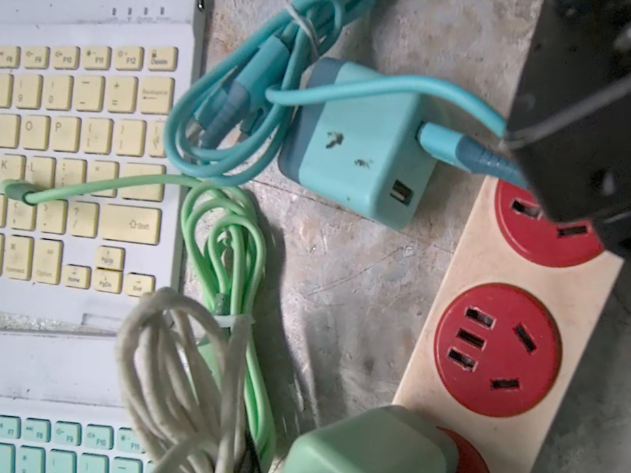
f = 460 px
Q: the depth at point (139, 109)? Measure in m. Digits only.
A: 0.22
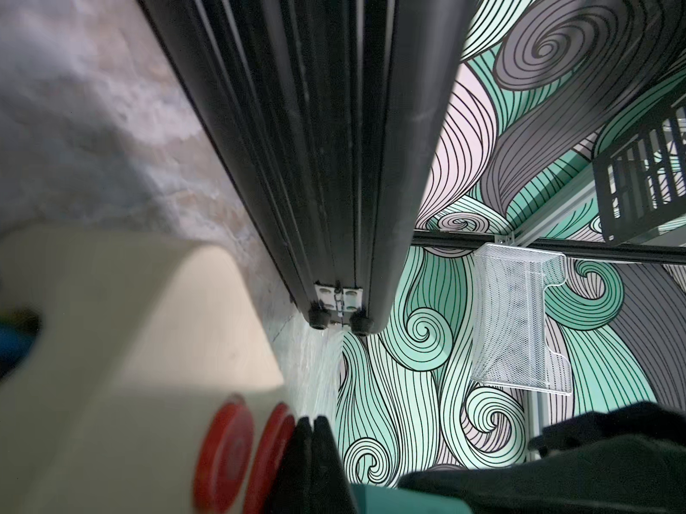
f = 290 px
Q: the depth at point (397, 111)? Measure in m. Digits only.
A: 0.06
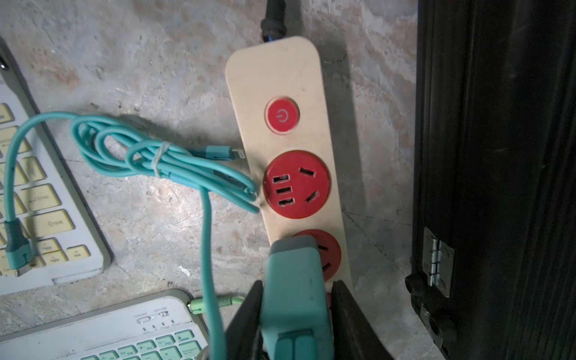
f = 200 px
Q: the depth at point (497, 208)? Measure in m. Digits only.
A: 0.09
